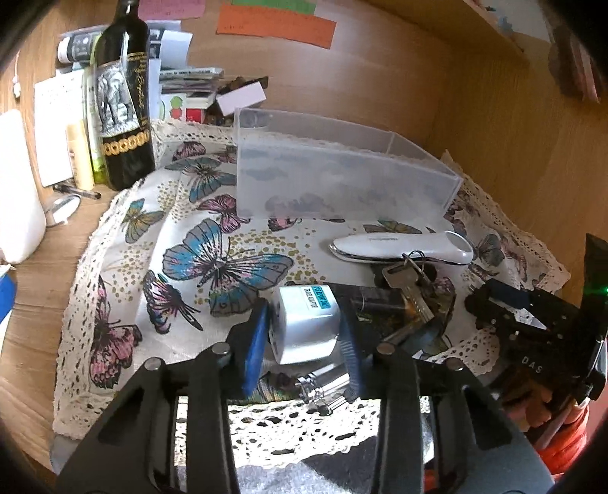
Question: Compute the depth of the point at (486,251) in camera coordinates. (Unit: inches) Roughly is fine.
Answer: 10 in

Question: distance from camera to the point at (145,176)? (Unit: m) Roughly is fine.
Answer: 0.23 m

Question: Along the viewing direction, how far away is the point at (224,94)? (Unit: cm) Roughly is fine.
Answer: 28 cm

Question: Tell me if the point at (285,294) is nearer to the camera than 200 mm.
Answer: Yep

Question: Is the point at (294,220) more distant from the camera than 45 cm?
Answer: Nope

